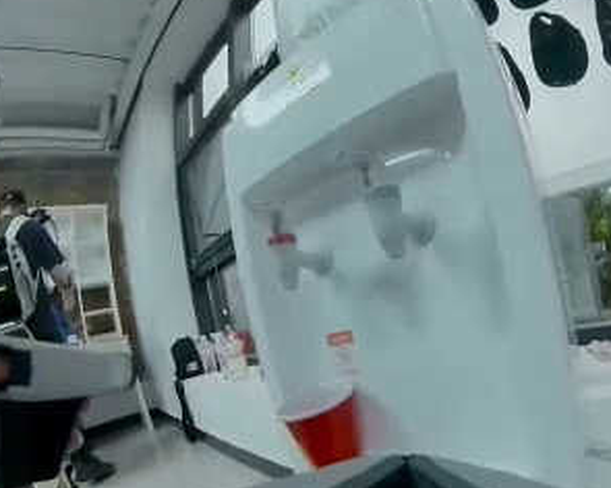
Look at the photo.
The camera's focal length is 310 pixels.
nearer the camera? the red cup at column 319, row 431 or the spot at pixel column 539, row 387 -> The spot at pixel column 539, row 387
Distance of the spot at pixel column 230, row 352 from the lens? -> Approx. 143.6 cm
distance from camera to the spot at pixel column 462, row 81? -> Approx. 18.3 cm
